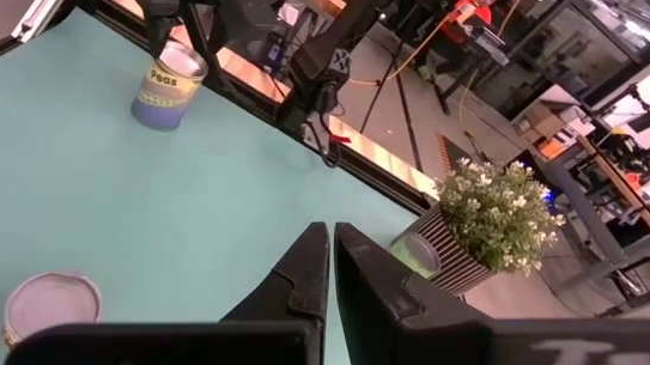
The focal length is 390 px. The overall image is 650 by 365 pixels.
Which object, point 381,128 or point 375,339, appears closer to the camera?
point 375,339

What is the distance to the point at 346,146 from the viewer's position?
0.750 m

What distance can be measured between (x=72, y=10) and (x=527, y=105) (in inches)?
194.57

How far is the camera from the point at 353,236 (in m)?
0.097

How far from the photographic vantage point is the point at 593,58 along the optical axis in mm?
4296

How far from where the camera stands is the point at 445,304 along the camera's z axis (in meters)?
0.065

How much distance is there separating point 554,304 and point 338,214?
2.805 meters

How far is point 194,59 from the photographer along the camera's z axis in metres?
0.492

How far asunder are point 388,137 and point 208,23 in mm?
2371

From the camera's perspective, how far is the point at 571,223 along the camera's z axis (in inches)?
130.47

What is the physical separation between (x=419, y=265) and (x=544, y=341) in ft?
1.724

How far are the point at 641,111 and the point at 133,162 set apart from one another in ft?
14.670

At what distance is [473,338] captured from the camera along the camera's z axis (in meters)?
0.039

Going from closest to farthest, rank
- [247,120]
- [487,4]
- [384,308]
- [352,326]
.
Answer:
[384,308], [352,326], [247,120], [487,4]

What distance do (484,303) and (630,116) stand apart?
8.719 ft

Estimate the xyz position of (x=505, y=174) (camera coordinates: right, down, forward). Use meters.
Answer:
(0.251, -0.012, 0.563)

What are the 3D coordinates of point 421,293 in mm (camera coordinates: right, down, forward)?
(17, 19, 69)

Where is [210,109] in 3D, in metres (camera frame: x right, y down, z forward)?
(-0.180, -0.114, 0.606)

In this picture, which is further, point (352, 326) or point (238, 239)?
point (238, 239)

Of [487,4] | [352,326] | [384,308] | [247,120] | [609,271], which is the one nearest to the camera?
[384,308]

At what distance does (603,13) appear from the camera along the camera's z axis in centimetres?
401.9

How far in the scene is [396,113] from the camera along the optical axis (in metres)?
3.296

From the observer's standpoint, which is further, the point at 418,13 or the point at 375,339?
the point at 418,13
